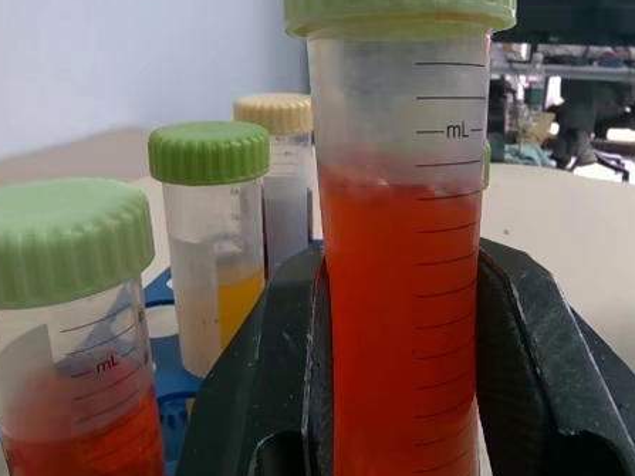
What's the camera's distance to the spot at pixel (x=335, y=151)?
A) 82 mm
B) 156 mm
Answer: A
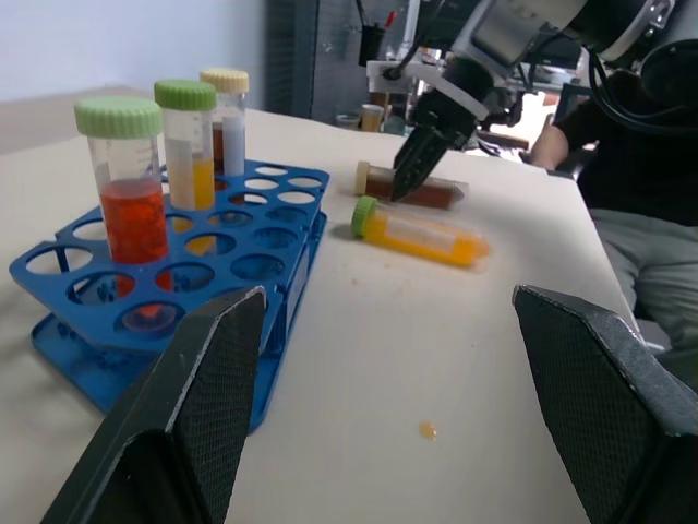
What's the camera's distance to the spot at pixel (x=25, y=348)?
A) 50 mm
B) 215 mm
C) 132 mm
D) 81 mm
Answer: B
